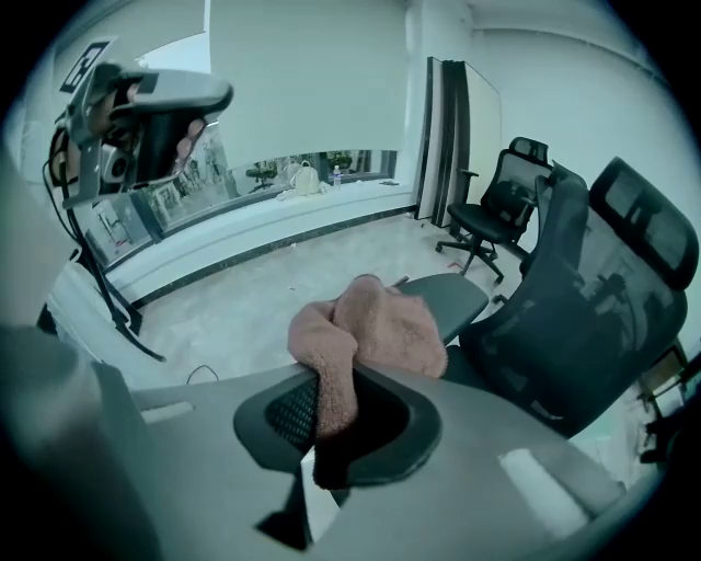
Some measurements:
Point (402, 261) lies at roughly 1.4 m from the camera.
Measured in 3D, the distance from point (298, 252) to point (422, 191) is 1.6 m.
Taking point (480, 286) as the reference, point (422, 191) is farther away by 0.6 m.
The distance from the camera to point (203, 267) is 1.2 m.
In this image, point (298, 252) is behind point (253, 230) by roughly 0.2 m.
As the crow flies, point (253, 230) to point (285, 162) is 0.8 m.
